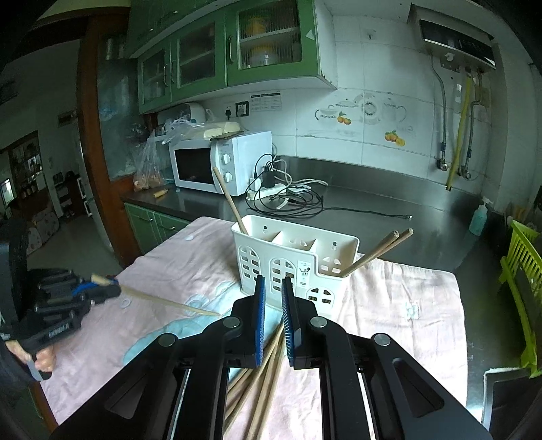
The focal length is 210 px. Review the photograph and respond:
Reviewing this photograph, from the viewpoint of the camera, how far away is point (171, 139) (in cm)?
86.0

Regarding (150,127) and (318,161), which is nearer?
(318,161)

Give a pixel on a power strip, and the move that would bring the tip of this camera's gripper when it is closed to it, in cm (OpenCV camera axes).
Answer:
(264, 193), offset (-2.5, -18.8, 71.3)

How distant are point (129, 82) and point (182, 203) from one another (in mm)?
1024

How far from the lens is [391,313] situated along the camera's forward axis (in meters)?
0.322

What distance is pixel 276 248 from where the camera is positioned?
29.1 cm

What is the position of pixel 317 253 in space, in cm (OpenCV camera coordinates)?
(7.7, 3.7, 33.4)

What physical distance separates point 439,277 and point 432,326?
15.7 centimetres

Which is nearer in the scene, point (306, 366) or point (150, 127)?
point (306, 366)

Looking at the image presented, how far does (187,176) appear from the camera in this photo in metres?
0.939

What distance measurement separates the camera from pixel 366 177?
0.872 metres

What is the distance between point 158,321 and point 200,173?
71.4 centimetres

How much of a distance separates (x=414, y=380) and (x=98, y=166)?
1379 millimetres

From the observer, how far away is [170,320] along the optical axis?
33.2cm

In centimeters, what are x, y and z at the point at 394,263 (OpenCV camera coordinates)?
(30.2, 8.0, 44.0)

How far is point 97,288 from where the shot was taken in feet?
0.527

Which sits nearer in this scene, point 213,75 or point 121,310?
point 121,310

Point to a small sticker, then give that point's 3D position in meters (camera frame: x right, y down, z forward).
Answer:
[305,269], at (0.049, 0.055, 0.287)

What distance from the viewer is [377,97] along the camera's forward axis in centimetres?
68.2
